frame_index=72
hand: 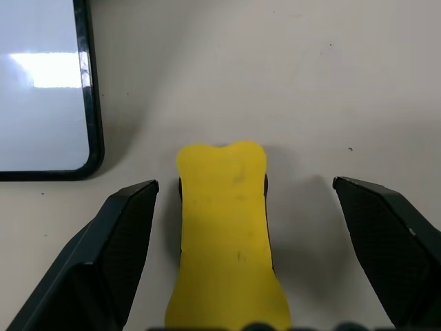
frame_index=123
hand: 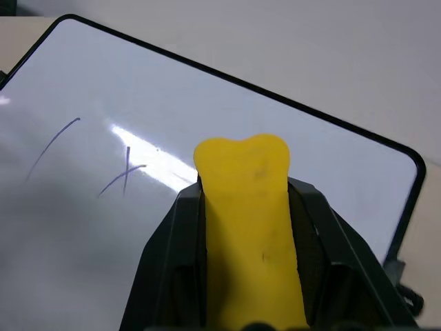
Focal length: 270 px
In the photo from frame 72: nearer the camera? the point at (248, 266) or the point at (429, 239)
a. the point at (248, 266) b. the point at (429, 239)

b

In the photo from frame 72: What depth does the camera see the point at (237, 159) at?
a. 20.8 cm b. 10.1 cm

b

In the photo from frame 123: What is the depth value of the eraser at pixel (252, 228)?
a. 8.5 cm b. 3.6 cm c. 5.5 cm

a

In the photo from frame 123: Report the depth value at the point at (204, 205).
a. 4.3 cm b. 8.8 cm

b

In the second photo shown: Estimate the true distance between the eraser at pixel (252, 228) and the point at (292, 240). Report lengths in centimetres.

1.3 cm

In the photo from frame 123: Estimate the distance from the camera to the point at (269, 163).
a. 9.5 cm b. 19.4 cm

a

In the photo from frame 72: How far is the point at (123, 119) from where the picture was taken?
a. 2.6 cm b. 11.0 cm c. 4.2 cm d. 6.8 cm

b

